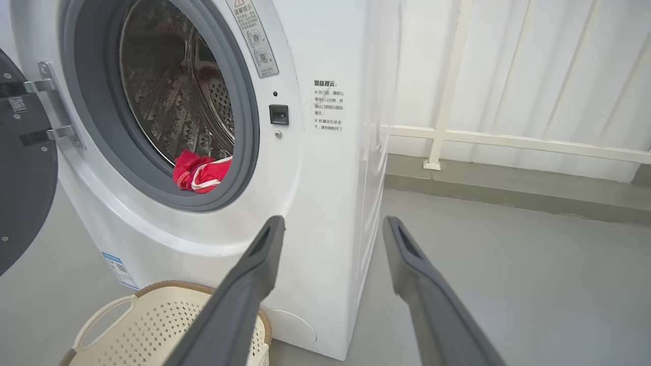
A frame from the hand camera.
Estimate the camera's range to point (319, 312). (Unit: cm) 41.0 cm.
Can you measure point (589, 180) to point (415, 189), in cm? 75.6 cm.
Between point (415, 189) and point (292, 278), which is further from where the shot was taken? Point (415, 189).
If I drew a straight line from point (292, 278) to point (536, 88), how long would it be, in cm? 116.6 cm.
